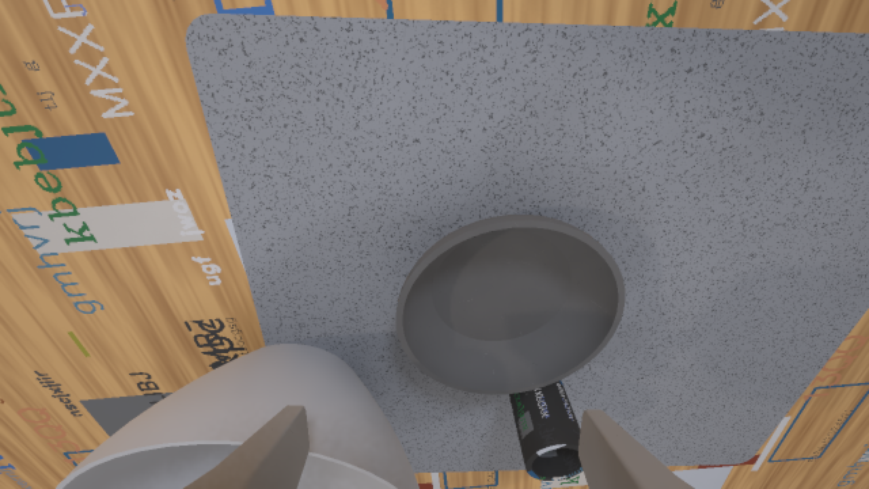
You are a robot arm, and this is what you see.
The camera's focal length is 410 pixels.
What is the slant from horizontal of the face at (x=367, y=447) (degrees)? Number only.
75

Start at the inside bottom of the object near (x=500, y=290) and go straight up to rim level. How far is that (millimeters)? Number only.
22

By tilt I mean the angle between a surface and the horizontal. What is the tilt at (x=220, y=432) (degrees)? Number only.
78

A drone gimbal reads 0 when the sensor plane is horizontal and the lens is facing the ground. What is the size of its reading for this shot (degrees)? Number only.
32

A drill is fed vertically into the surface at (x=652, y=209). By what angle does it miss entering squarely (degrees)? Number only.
0

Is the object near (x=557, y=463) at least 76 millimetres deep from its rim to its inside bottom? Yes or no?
No.

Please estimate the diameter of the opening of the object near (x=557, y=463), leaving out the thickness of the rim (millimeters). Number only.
26

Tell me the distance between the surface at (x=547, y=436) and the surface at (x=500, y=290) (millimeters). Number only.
73

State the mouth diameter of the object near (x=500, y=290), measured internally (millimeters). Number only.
98

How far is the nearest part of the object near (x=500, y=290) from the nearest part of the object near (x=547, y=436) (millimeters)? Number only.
6

